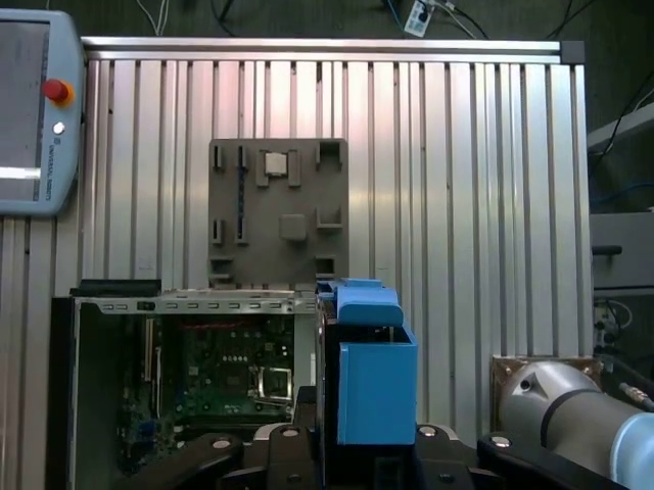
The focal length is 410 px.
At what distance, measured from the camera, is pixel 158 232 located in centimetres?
60.7

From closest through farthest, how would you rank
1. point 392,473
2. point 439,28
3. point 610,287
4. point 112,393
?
point 392,473 < point 112,393 < point 610,287 < point 439,28

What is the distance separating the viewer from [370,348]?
10.6cm

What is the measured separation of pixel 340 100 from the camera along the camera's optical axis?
62.4 centimetres

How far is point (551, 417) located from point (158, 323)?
53.6 cm

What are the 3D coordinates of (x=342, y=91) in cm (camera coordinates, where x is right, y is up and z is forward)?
(2.8, 24.5, 62.5)

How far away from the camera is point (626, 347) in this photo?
142.2 centimetres

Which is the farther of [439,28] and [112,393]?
[439,28]

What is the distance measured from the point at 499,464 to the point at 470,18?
1735 millimetres

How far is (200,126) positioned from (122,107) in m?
0.125

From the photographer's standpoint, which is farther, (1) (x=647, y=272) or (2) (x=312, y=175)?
(1) (x=647, y=272)

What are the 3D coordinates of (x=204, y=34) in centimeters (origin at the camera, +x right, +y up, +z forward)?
(-44.2, 79.7, 148.5)

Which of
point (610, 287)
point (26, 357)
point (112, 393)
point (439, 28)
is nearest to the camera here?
point (112, 393)

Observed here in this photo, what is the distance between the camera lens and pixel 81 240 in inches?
23.83

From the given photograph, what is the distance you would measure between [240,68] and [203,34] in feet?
3.452

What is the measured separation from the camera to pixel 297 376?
0.444 m

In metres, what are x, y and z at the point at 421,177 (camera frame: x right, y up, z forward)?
(0.148, 0.111, 0.620)

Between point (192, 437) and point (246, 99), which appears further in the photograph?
point (246, 99)

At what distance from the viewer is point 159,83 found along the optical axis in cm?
62.0

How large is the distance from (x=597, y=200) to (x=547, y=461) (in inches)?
66.39

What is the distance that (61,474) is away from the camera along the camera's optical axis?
1.377 feet

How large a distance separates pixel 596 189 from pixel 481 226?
3.826 ft

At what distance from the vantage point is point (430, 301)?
60.9cm
